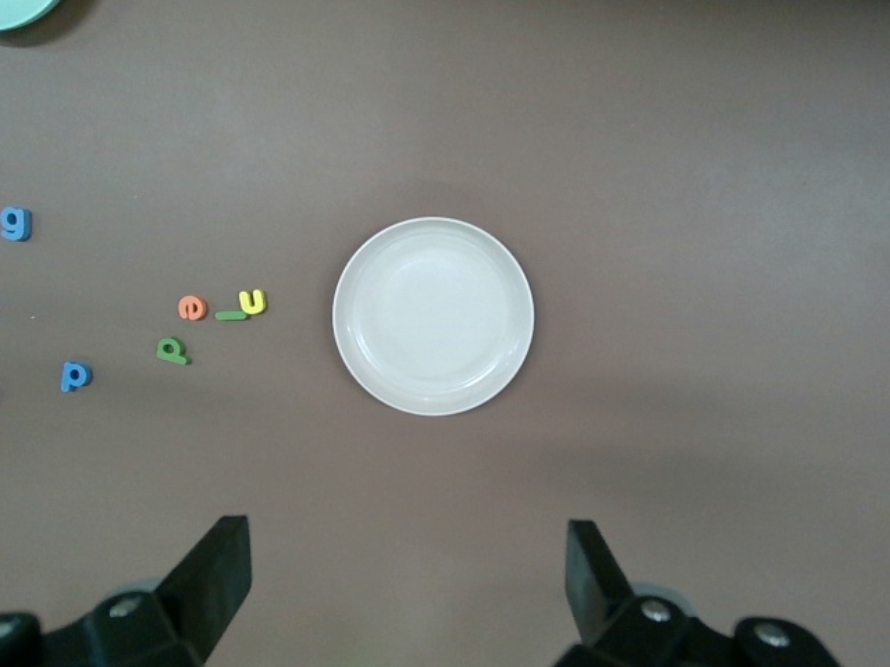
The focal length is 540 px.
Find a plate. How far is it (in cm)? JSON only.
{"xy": [434, 306], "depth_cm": 55.3}
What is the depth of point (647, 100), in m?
0.52
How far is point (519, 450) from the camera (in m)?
0.58
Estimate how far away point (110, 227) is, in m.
0.55
